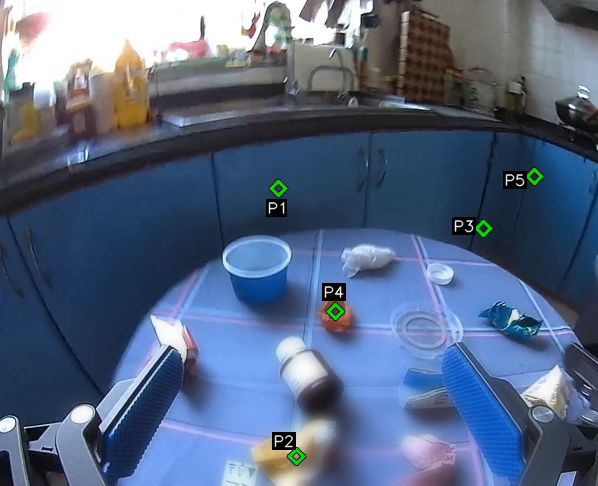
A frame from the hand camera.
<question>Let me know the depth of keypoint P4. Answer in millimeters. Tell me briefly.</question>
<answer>Its depth is about 377mm.</answer>
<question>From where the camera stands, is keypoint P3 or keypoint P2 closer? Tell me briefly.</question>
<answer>Keypoint P2, it seems.</answer>
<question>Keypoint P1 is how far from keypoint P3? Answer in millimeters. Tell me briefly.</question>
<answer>It's about 1156mm.</answer>
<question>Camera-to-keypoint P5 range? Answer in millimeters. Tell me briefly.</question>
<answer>Keypoint P5 sits about 1217mm away.</answer>
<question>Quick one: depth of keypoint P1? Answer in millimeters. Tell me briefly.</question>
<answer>Around 623mm.</answer>
